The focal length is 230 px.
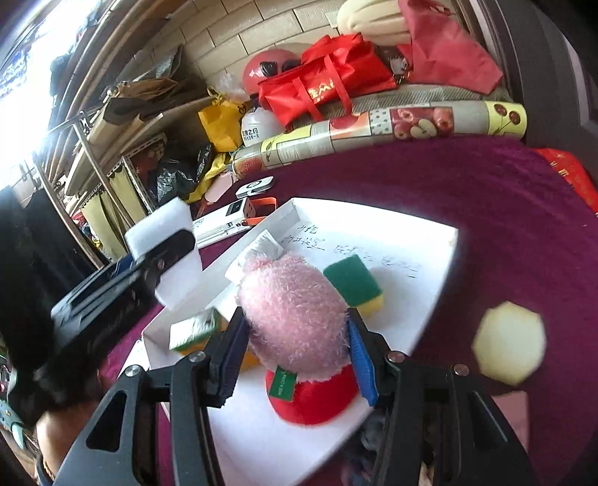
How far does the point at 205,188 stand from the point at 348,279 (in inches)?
36.90

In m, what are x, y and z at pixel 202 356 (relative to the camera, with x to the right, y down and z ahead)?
(-0.035, 0.038, 0.073)

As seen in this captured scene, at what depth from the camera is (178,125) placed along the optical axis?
3.124 ft

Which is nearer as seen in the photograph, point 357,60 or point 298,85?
point 357,60

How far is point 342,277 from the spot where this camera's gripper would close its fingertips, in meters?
0.094

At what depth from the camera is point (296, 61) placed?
59.5 centimetres

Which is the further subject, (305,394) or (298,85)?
(298,85)

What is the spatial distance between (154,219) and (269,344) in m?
0.114

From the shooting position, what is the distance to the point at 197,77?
32.15 inches

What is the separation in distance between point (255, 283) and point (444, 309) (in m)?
0.170

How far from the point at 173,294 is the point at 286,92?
0.662m

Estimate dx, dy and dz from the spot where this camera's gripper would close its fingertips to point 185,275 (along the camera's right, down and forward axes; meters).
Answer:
(-0.089, -0.019, 0.037)

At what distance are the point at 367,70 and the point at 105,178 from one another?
981 mm

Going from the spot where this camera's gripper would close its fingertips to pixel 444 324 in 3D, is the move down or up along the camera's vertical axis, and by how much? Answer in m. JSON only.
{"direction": "down", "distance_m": 0.026}

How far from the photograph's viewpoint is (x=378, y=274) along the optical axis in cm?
23.4

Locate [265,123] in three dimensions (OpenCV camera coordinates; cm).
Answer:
(-11.3, -46.8, 73.6)

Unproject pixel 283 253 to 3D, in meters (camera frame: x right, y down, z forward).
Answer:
(-0.018, 0.001, 0.320)

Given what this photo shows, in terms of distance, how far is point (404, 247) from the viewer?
239 mm

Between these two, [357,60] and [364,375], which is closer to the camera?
[364,375]

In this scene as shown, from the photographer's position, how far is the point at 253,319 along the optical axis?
0.107 metres

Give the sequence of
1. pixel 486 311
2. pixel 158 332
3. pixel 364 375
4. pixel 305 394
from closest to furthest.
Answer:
pixel 364 375
pixel 305 394
pixel 486 311
pixel 158 332

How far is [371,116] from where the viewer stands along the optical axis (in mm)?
467

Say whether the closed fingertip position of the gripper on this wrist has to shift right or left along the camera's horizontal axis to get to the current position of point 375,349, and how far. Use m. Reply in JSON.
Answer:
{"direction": "right", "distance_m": 0.030}

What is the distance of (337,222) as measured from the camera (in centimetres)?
30.6

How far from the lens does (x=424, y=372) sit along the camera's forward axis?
0.219ft

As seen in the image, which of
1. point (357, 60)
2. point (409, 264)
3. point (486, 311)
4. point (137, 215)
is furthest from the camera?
point (137, 215)

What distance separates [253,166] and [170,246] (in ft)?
1.894
